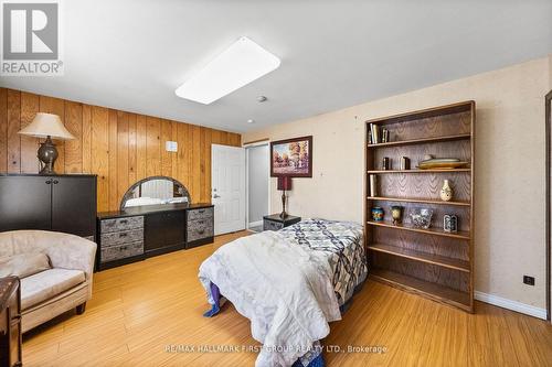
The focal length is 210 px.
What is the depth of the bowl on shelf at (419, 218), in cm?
240.4
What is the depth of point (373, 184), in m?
2.742
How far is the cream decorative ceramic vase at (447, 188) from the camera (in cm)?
220.3
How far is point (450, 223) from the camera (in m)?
2.227
